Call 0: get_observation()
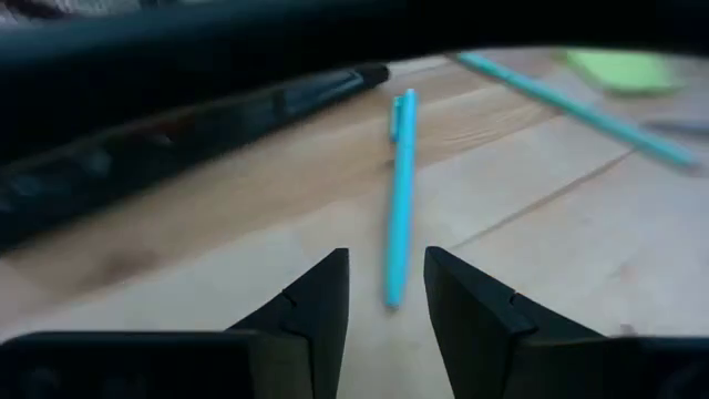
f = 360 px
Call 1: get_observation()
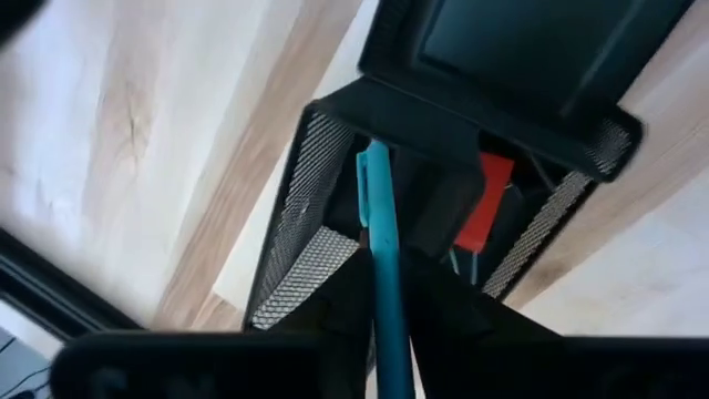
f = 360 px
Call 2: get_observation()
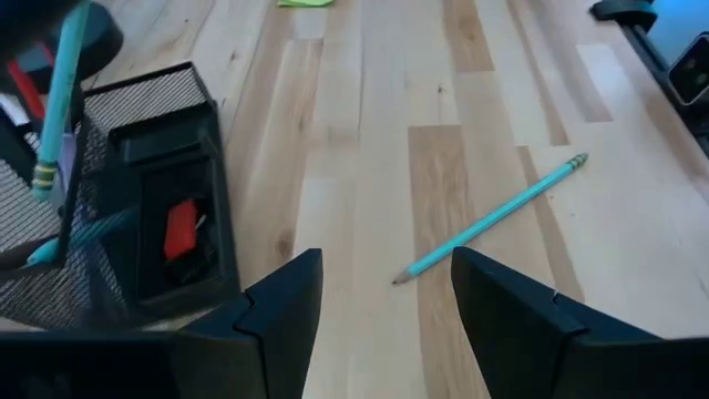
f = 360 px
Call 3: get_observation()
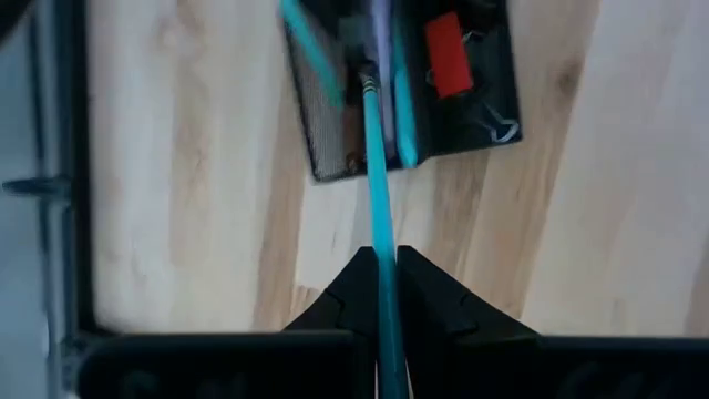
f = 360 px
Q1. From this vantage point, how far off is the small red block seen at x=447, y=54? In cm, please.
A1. Its depth is about 22.3 cm.

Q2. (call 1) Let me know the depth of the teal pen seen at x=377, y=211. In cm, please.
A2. Somewhere near 9.9 cm.

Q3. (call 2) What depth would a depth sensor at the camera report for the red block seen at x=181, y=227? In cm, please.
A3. Looks like 25.7 cm.

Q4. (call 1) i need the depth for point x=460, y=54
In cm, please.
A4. It's roughly 16.4 cm from the lens.

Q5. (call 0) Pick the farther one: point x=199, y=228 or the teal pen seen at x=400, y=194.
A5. The teal pen seen at x=400, y=194 is farther.

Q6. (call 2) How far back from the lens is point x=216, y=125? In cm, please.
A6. Somewhere near 33.7 cm.

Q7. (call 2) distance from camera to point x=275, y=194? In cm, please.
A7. The camera is 29.2 cm from point x=275, y=194.

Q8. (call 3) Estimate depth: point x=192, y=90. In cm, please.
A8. Roughly 29.9 cm.

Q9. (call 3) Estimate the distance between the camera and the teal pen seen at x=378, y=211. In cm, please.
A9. 11.0 cm.

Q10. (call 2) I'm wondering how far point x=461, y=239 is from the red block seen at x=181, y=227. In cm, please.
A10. I get 20.1 cm.

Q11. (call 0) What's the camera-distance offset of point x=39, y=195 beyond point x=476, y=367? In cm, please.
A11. Approximately 6.0 cm.

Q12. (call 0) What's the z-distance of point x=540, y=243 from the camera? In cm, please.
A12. About 16.1 cm from the camera.

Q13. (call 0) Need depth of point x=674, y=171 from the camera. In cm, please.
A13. Approximately 21.0 cm.

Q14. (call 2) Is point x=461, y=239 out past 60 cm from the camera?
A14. no

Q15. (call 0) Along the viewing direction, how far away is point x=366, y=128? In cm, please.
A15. Maybe 20.1 cm.

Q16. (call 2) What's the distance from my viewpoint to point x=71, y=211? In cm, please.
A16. Around 17.6 cm.

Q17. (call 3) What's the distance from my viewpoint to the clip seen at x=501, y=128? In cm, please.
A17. Roughly 22.2 cm.

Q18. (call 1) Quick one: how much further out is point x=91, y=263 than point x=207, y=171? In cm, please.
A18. Point x=91, y=263 is farther by 8.4 cm.

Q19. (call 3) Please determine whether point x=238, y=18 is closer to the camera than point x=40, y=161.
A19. yes

